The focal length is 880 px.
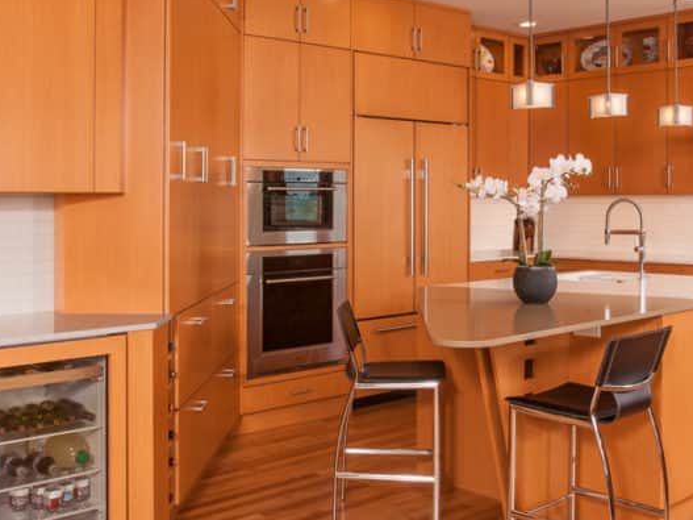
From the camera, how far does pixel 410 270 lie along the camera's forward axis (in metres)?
5.81

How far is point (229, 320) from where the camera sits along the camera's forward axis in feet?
15.2

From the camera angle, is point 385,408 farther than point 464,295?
Yes

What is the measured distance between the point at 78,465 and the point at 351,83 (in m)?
3.17

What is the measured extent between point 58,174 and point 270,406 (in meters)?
2.37

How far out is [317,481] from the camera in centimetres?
415

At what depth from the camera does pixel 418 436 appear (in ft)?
13.4

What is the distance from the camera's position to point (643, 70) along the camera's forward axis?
6.49 meters

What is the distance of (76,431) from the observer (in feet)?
9.84

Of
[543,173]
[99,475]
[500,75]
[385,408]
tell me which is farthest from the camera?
[500,75]

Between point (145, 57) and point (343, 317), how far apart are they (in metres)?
1.30

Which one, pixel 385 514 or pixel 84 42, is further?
pixel 385 514

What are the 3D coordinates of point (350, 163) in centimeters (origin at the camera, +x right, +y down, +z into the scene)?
(2, -60, 546)

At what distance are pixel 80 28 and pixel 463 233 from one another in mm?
3545

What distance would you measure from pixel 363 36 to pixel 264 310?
6.07ft

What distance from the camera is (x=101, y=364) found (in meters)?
2.98

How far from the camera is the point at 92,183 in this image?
10.5 ft

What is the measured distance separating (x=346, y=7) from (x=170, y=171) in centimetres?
250

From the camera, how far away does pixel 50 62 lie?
10.1 feet

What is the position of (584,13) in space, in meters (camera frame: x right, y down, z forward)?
(1.70, -1.76, 6.30)

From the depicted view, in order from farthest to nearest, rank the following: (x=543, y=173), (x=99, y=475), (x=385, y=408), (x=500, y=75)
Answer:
(x=500, y=75), (x=385, y=408), (x=543, y=173), (x=99, y=475)

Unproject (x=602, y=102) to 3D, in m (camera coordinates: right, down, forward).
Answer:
(1.23, -0.76, 4.23)

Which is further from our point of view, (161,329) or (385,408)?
(385,408)
